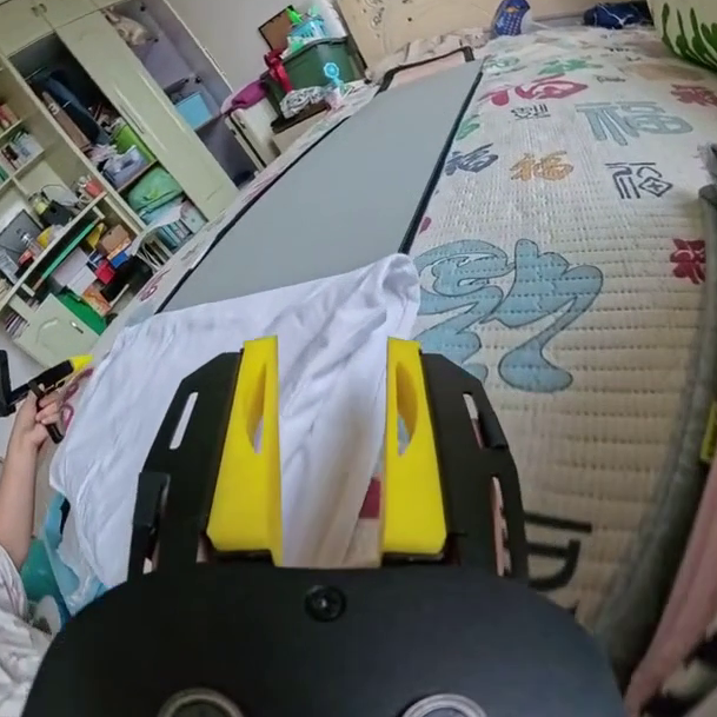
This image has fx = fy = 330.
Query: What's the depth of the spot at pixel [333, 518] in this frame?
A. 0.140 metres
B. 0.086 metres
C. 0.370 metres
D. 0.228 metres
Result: D
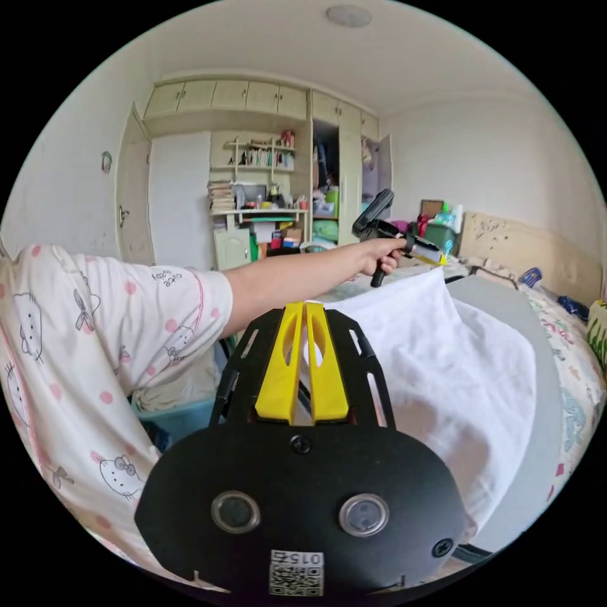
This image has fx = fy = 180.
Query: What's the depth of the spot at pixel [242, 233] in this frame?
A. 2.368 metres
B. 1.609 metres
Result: A
